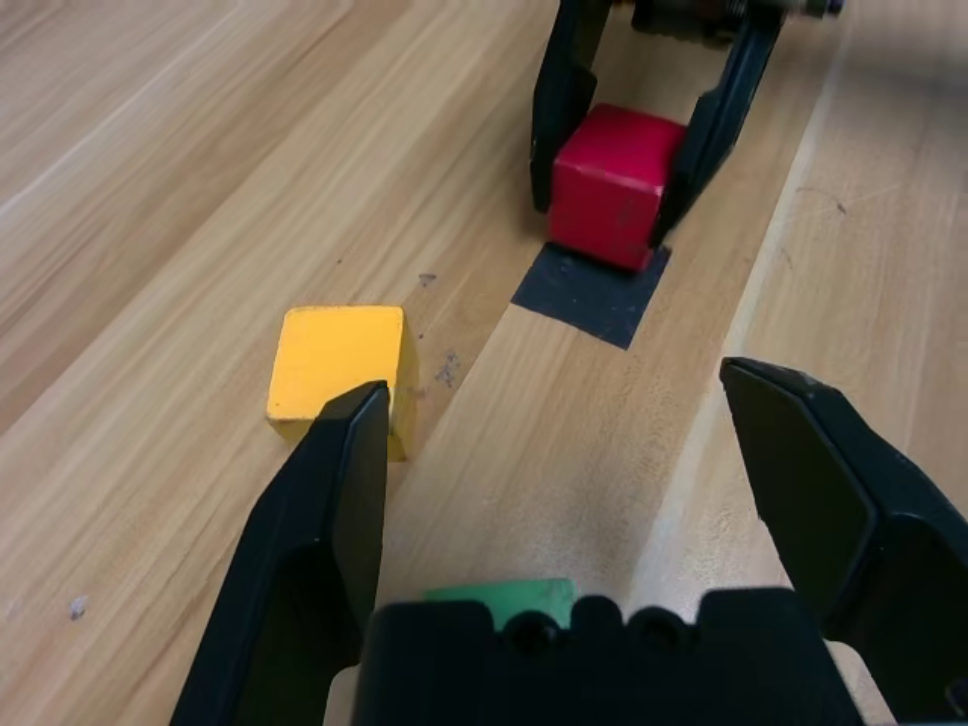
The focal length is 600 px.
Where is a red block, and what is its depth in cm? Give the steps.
Pixel: (613, 167)
Edges: (589, 254), (630, 110)
Size in pixels = √((630 − 589)² + (254 − 110)²) = 150 px
Actual size ≈ 5.5 cm
Depth = focal length × actual size / size in pixels = 600 × 5.5 / 150 = 22.0 cm
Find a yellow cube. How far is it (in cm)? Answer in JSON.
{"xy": [335, 348], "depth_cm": 18.3}
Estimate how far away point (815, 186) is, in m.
0.263
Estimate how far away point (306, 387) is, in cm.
17.6
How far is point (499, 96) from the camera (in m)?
0.295
